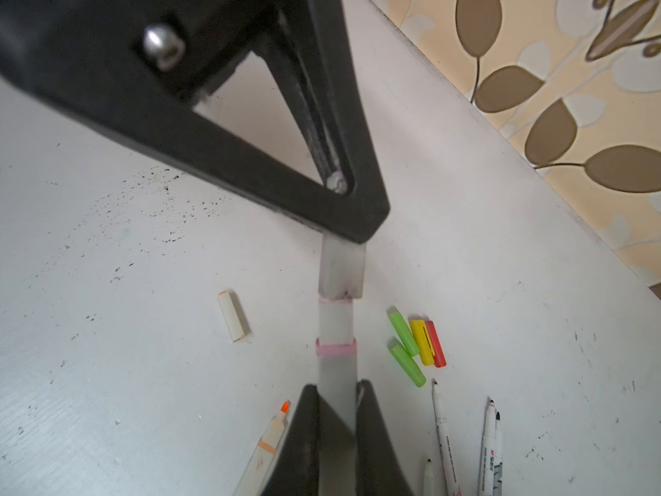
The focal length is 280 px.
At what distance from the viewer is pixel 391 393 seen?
25.4cm

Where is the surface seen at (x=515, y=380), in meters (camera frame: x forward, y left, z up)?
(0.303, -0.202, -0.135)

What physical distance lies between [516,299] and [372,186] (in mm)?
355

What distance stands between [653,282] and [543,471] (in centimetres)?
43.5

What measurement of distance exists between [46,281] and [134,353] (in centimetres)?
7.9

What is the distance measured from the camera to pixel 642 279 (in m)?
0.48

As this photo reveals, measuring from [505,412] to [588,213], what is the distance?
1.338 feet

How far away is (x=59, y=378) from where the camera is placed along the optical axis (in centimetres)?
18.7

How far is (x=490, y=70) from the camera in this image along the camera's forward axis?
1.541ft

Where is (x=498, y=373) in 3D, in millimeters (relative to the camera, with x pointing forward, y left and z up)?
(299, -180, -126)

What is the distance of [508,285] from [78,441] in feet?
1.40

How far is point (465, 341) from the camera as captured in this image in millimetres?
300

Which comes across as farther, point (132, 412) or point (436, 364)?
point (436, 364)

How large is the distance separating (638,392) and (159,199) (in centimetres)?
60.5

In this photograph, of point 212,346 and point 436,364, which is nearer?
point 212,346

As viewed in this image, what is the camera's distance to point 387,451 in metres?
0.07

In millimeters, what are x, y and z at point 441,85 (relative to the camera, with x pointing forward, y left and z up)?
(473, -193, 264)

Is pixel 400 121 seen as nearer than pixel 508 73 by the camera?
Yes

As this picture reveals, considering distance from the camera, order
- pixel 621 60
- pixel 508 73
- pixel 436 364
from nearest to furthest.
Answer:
pixel 436 364 < pixel 621 60 < pixel 508 73

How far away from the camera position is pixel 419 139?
1.315 ft

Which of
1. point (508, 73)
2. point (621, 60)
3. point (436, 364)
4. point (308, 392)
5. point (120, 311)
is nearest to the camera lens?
point (308, 392)

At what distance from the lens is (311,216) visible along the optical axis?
73mm

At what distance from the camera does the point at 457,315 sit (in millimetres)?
309
